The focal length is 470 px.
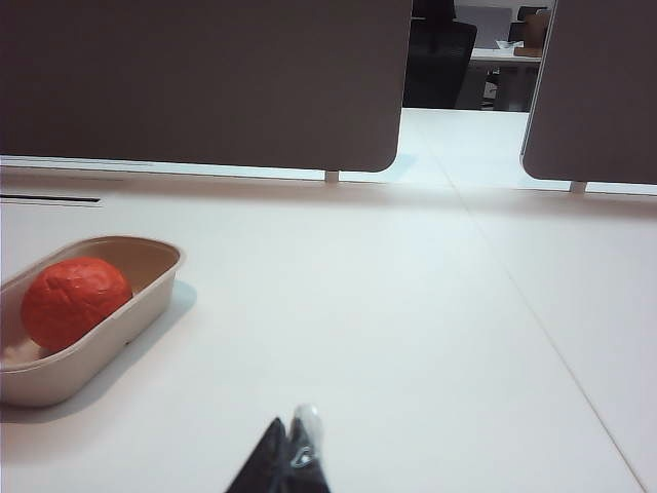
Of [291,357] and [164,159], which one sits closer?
[291,357]

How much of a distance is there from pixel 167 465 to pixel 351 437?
11.3cm

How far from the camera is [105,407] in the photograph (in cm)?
31.8

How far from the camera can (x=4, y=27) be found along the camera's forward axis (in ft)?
2.139

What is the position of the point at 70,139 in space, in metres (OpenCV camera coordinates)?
(-0.415, -0.166, 0.737)

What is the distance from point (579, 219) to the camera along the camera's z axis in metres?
0.658

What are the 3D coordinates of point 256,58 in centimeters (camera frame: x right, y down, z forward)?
(-11.1, -26.5, 66.5)

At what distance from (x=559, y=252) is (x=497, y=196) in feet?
0.618

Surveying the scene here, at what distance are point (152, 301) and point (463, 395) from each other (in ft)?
0.825

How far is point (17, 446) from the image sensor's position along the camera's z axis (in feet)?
0.939

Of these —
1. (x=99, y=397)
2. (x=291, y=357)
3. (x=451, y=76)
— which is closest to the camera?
(x=99, y=397)

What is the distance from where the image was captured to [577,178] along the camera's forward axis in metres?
0.741

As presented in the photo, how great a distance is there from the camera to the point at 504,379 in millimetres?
357

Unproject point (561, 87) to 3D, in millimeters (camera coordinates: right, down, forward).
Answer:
(324, -225, 672)

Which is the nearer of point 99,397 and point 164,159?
point 99,397

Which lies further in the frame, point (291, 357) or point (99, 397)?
point (291, 357)

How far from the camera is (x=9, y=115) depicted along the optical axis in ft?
2.361

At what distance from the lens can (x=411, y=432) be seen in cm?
30.8

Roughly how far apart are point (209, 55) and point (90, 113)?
0.694 ft

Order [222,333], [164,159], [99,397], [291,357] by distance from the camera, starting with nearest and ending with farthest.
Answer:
[99,397], [291,357], [222,333], [164,159]

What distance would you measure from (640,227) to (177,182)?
0.673 meters

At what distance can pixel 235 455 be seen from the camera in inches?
11.29

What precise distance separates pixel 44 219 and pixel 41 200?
0.229 ft
